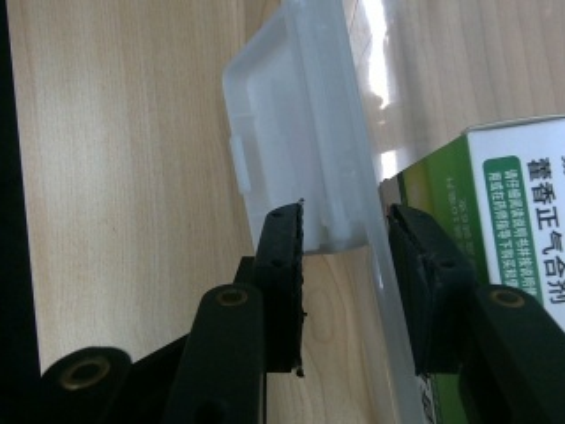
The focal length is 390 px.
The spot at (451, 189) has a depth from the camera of 4 inches.
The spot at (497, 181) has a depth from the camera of 3 inches.
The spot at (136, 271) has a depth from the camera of 7 inches.
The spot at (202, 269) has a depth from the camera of 7 inches.
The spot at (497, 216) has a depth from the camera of 3 inches.
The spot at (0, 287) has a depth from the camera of 10 inches.
